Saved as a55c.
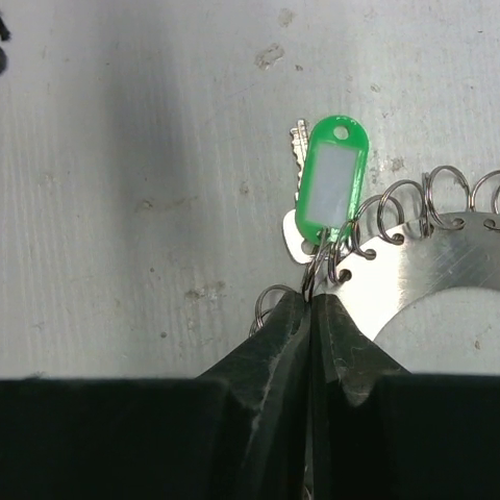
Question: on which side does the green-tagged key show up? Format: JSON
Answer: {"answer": "right"}

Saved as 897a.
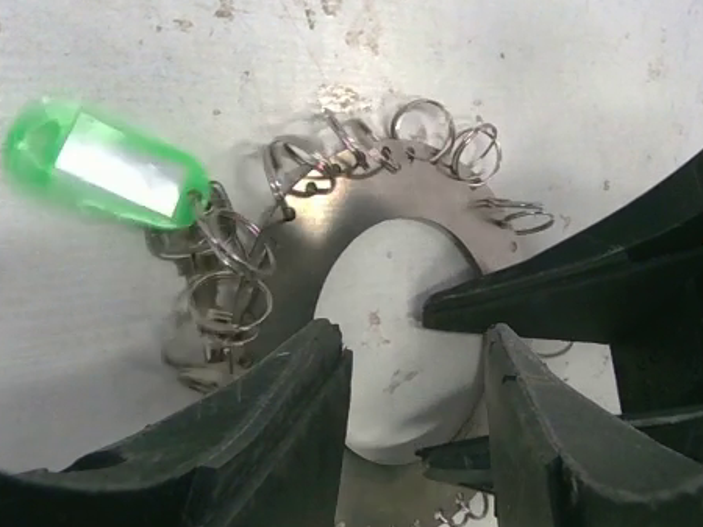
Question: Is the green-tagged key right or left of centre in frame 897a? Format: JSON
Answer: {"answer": "left"}

